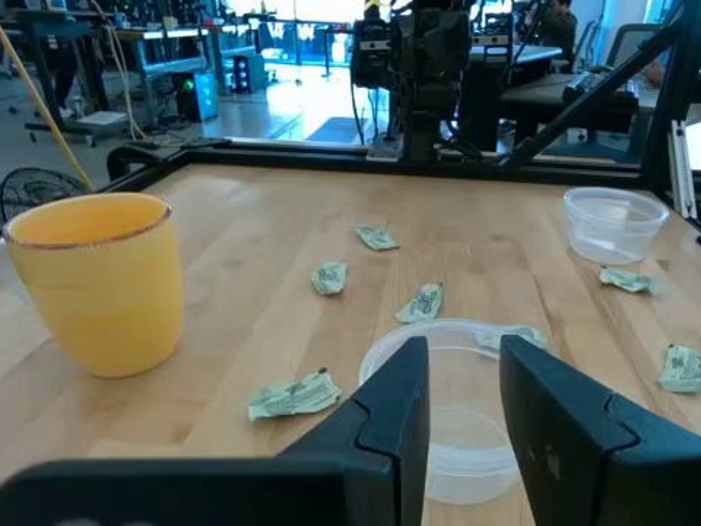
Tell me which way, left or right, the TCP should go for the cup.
Left.
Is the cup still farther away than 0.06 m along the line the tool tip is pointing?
Yes.
